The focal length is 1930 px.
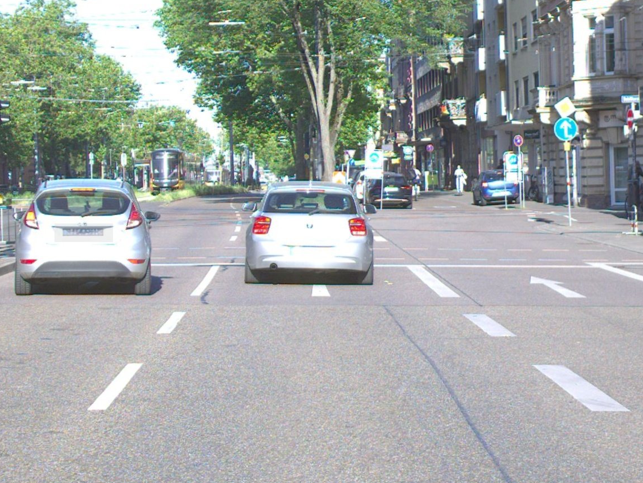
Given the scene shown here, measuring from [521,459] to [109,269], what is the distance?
1357cm

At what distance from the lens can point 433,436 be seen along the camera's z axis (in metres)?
11.3

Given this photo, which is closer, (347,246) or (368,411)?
(368,411)

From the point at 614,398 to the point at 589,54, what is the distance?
6233 centimetres

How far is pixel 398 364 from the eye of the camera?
15.3 metres

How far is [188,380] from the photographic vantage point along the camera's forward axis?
46.7ft

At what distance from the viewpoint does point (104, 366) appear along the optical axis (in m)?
15.2

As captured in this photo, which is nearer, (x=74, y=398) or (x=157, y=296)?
(x=74, y=398)

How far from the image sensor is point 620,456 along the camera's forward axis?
34.6ft

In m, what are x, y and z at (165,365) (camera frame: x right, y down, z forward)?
(-1.23, 0.97, 15.19)

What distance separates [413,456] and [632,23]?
60.5 m

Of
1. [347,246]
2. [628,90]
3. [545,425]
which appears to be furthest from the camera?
[628,90]

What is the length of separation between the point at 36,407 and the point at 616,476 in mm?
4256

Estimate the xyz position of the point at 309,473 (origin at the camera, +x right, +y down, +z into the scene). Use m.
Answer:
(-0.06, 1.18, 9.88)

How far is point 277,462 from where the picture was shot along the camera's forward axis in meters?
10.3

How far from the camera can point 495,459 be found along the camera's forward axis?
412 inches

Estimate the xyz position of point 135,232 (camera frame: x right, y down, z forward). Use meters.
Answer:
(-2.27, -0.11, 23.59)

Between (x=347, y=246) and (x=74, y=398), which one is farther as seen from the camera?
(x=347, y=246)

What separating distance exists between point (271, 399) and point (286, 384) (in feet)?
2.88

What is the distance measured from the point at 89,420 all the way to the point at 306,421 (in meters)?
1.34

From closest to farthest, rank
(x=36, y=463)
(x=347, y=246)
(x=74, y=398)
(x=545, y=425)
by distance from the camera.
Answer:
(x=36, y=463) → (x=545, y=425) → (x=74, y=398) → (x=347, y=246)

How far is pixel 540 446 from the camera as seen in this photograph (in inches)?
433

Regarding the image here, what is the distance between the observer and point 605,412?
40.7 feet
